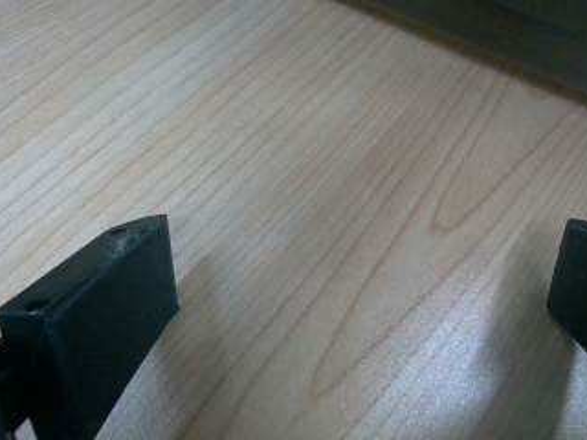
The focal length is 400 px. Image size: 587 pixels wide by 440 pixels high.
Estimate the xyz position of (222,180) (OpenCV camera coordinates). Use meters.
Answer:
(-0.019, -0.011, 0.113)

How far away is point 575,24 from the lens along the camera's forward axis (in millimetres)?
124

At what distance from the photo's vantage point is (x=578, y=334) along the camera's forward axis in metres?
0.076

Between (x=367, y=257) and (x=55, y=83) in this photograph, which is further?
(x=55, y=83)

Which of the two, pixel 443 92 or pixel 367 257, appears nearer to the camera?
pixel 367 257

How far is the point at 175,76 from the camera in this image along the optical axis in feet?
0.432

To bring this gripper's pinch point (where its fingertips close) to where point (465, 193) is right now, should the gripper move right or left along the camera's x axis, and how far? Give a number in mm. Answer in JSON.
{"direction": "right", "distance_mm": 29}

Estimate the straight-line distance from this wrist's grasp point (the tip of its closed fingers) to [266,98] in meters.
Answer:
0.054

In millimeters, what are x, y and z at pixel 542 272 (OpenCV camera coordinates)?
(63, 13, 95)

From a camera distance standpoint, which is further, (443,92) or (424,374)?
(443,92)

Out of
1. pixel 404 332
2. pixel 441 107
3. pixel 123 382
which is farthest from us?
pixel 441 107

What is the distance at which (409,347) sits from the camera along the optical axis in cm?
9.0

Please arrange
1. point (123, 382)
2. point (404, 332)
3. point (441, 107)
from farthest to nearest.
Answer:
1. point (441, 107)
2. point (404, 332)
3. point (123, 382)

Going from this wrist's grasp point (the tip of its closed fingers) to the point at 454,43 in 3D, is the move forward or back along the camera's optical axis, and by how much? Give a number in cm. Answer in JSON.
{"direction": "forward", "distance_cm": 1.8}

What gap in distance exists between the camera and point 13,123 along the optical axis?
0.127 m

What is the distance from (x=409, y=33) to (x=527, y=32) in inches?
1.54

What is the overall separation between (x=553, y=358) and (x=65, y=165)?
138 millimetres

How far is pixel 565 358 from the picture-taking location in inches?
3.40

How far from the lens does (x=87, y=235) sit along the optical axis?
109mm

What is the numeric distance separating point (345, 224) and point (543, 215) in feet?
0.176

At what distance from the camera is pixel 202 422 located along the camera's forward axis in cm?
8.7

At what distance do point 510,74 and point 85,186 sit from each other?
0.134m

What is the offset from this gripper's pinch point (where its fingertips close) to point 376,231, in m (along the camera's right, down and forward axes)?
(0.003, -0.004, -0.009)

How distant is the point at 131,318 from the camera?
0.073 meters

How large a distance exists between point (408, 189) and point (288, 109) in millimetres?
44

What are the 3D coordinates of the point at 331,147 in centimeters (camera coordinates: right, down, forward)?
(1.1, -2.1, 11.6)

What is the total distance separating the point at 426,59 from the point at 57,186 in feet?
0.389
